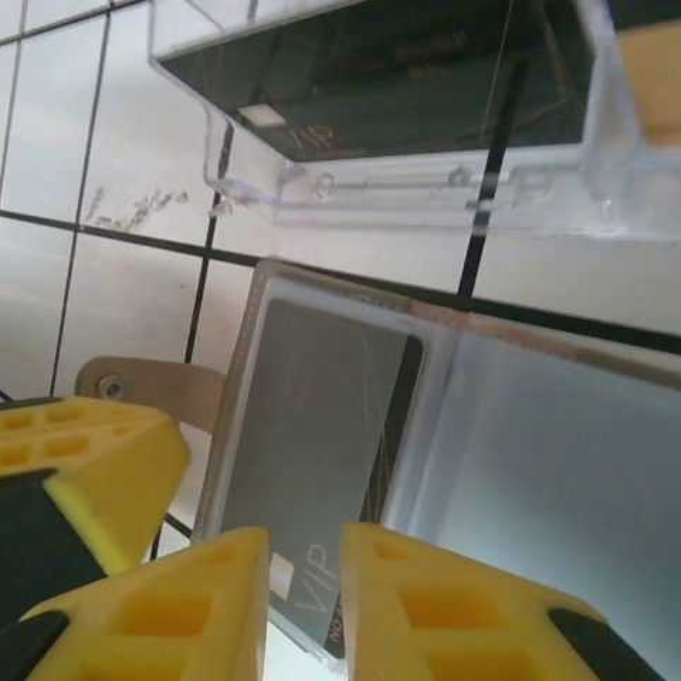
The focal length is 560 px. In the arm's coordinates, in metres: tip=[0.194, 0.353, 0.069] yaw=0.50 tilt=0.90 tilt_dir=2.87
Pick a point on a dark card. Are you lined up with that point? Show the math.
Dark card: at (322, 412)
Where the gripper would land if lowered straight down: (443, 512)
Error right in the image ≈ -0.034 m
Error up in the image ≈ 0.023 m
Image right, in the arm's axes = (cos(yaw), sin(yaw)) = (cos(0.50), sin(0.50)) = (0.878, 0.479)
Image up, in the arm's axes = (-sin(yaw), cos(yaw)) = (-0.479, 0.878)
Move = error right * image right + error up * image up = -0.034 * (0.878, 0.479) + 0.023 * (-0.479, 0.878) = (-0.041, 0.004) m
Target = tip + move = (0.194, 0.353) + (-0.041, 0.004) = (0.153, 0.357) m
Length of the move = sqrt((-0.041)^2 + 0.004^2) = 0.041 m
Lined up (within 0.02 m)? 0.041 >= 0.02, so no
